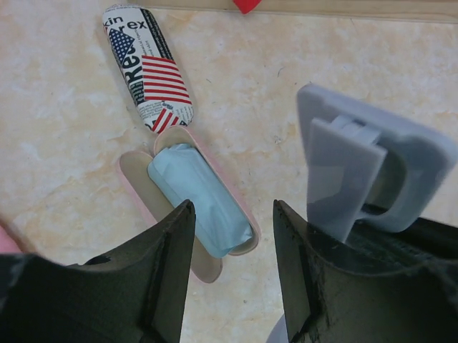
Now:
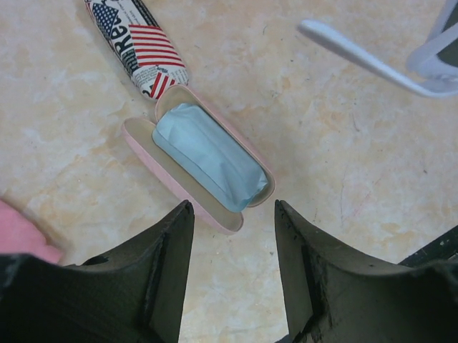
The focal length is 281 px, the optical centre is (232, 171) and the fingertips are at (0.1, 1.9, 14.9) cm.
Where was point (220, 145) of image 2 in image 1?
[211, 189]
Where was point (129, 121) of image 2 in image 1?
[126, 155]
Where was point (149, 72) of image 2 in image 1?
[154, 107]
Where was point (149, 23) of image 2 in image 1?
[163, 55]
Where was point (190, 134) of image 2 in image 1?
[185, 173]
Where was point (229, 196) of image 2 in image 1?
[213, 240]
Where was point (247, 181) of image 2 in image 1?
[233, 230]
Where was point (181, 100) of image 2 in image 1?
[181, 139]
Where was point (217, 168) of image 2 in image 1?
[206, 210]
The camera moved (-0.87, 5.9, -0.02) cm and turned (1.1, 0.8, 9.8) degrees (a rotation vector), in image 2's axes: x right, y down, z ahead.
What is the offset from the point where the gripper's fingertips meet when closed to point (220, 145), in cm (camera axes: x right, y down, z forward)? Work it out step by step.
Same point in image 1: (211, 189)
Lens distortion: small
Corrected for the turn = (211, 189) rotated by (-1.1, -0.8, -9.8) degrees = (211, 198)
Disparity in y = 198 − 145 = 53 px
Pixels from centre = 198 − 171 = 27 px
Depth = (focal length × move down − pixels from centre × move ahead) ÷ disparity = (281 × 5.9 − 27 × (-0.02)) ÷ 53 = (1657.9 − (-0.54)) ÷ 53 = 1658.44 ÷ 53 = 31.3 cm
Right of the camera = (x − centre x) × depth ÷ focal length = (220 − 232) × 31.3 ÷ 281 = -1.3 cm
Down from the camera = (y − centre y) × depth ÷ focal length = (145 − 171) × 31.3 ÷ 281 = -2.9 cm
Offset = (right, down, depth) − fingertips = (-1.3, -2.9, 31.3) − (0.1, 1.9, 14.9) = (-1.4, -4.8, 16.4) cm
Between the fingers? no
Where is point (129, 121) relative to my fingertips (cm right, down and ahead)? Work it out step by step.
Same point in image 1: (126, 155)
Lens distortion: small
Corrected for the turn = (126, 155) rotated by (-1.1, -0.8, -9.8) degrees = (121, 179)
Disparity in y = 179 − 121 = 58 px
Pixels from centre = 179 − 171 = 8 px
Depth = (focal length × move down − pixels from centre × move ahead) ÷ disparity = (281 × 5.9 − 8 × (-0.02)) ÷ 58 = (1657.9 − (-0.16)) ÷ 58 = 1658.06 ÷ 58 = 28.6 cm
Right of the camera = (x − centre x) × depth ÷ focal length = (129 − 232) × 28.6 ÷ 281 = -10.5 cm
Down from the camera = (y − centre y) × depth ÷ focal length = (121 − 171) × 28.6 ÷ 281 = -5.1 cm
Offset = (right, down, depth) − fingertips = (-10.5, -5.1, 28.6) − (0.1, 1.9, 14.9) = (-10.6, -7.0, 13.7) cm
Between the fingers? no
